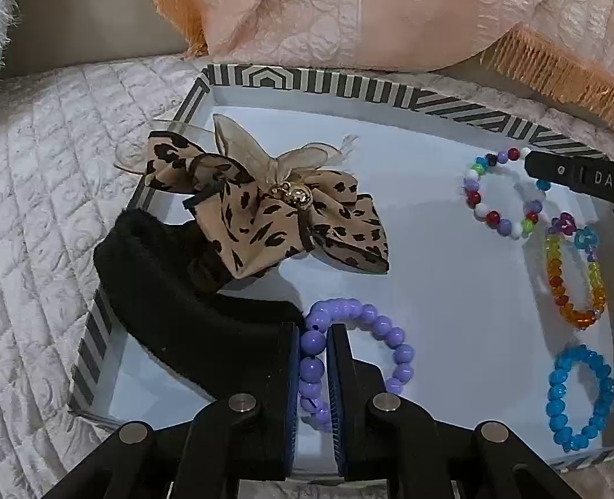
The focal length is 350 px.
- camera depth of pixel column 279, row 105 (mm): 238
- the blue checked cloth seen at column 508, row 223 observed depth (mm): not in frame
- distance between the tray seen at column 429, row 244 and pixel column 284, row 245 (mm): 123
